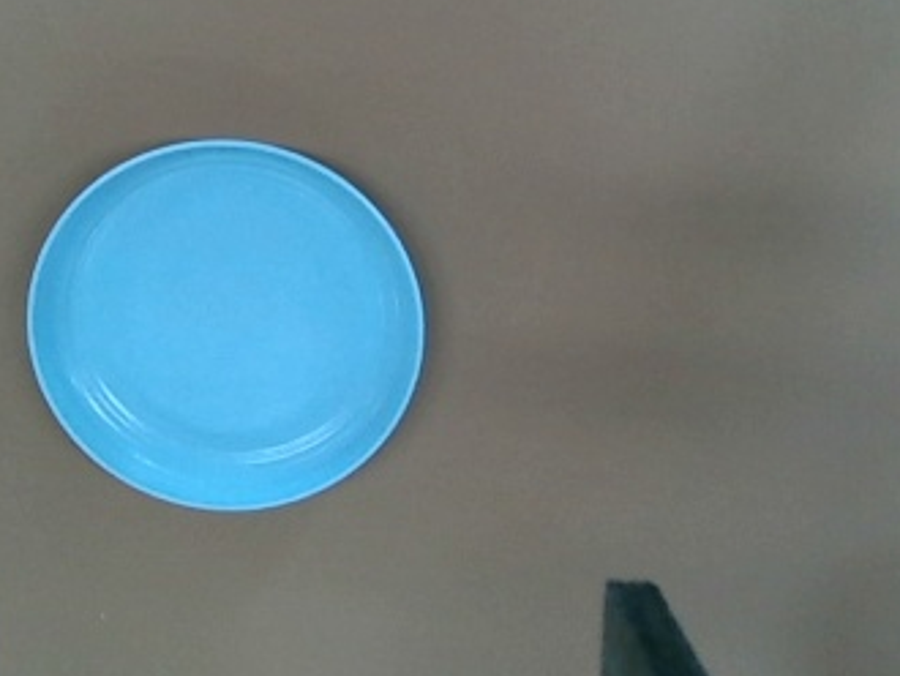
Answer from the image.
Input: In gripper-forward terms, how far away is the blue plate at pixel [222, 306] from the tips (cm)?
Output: 38.5 centimeters.
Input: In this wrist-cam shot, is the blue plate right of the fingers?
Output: No.
